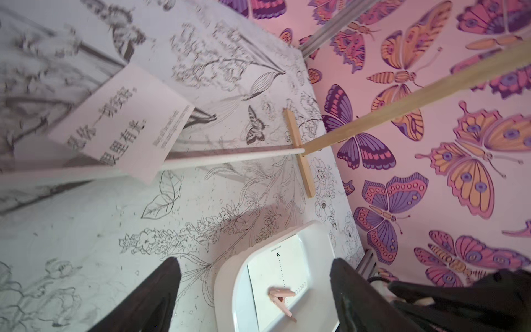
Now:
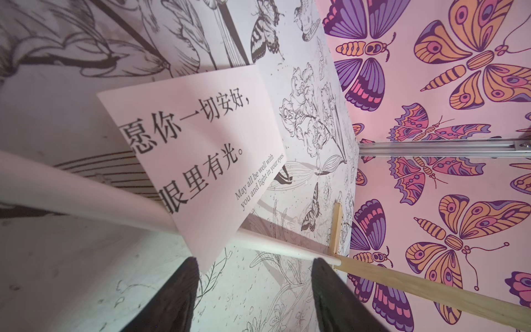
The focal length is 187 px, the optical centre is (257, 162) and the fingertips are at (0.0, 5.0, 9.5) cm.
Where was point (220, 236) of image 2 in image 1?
[152, 166]
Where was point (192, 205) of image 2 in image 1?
[123, 159]
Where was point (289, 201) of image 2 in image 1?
[222, 130]
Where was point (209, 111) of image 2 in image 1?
[108, 112]
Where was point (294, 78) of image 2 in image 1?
[174, 46]
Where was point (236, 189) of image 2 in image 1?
[151, 141]
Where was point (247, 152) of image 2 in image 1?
[150, 118]
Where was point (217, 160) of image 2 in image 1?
[129, 132]
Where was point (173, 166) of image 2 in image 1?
[101, 146]
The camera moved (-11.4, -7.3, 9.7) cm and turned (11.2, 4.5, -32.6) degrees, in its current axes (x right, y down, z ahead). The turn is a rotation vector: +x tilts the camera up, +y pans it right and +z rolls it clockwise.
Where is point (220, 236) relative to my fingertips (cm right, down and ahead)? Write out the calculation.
In image 1: (152, 166)
Lens distortion: small
With the camera's turn undone = (152, 166) rotated by (-11.2, -4.5, 32.6) degrees = (138, 138)
Disparity in y = 138 − 236 = -98 px
Pixels from centre = 138 − 162 = -24 px
Depth = (focal length × move down − pixels from centre × move ahead) ÷ disparity = (187 × (-7.3) − (-24) × 9.7) ÷ (-98) = (-1365.1 − (-232.8)) ÷ (-98) = -1132.3 ÷ (-98) = 11.6 cm
Right of the camera ≈ -2.3 cm
Down from the camera ≈ 4.3 cm
From the fingertips = (right, down, depth) − fingertips = (-2.3, 4.3, 11.6) − (0.0, 5.0, 9.5) = (-2.3, -0.7, 2.1) cm
Between the fingers? no
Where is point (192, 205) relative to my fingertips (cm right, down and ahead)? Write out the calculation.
In image 1: (123, 159)
Lens distortion: small
With the camera's turn undone = (123, 159) rotated by (-11.2, -4.5, 32.6) degrees = (118, 116)
Disparity in y = 116 − 205 = -89 px
Pixels from centre = 116 − 162 = -46 px
Depth = (focal length × move down − pixels from centre × move ahead) ÷ disparity = (187 × (-7.3) − (-46) × 9.7) ÷ (-89) = (-1365.1 − (-446.2)) ÷ (-89) = -918.9 ÷ (-89) = 10.3 cm
Right of the camera = (x − centre x) × depth ÷ focal length = (192 − 257) × 10.3 ÷ 187 = -3.6 cm
Down from the camera = (y − centre y) × depth ÷ focal length = (205 − 162) × 10.3 ÷ 187 = 2.4 cm
From the fingertips = (right, down, depth) − fingertips = (-3.6, 2.4, 10.3) − (0.0, 5.0, 9.5) = (-3.6, -2.6, 0.8) cm
Between the fingers? no
